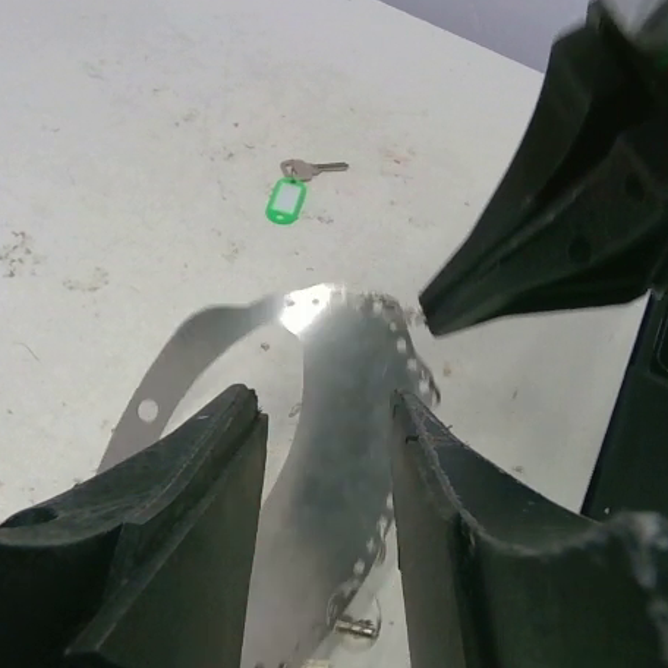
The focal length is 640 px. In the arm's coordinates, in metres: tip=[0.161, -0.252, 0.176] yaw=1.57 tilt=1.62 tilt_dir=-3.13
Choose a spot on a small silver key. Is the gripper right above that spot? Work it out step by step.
Small silver key: at (298, 170)
Going straight down, the gripper lands at: (251, 620)
Offset right in the picture: about 0.000 m
Offset up in the picture: about 0.318 m
Picture right, in the arm's axes = (cos(yaw), sin(yaw)) = (cos(1.57), sin(1.57)) = (0.001, 1.000)
Picture up, in the arm's axes = (-sin(yaw), cos(yaw)) = (-1.000, 0.001)
Move = offset right * picture right + offset up * picture up = 0.000 * (0.001, 1.000) + 0.318 * (-1.000, 0.001) = (-0.318, 0.000) m
Target = tip + move = (0.161, -0.252) + (-0.318, 0.000) = (-0.157, -0.252) m
Length of the move = sqrt((-0.318)^2 + 0.000^2) = 0.318 m
Lined up (within 0.02 m)? 0.318 >= 0.02, so no
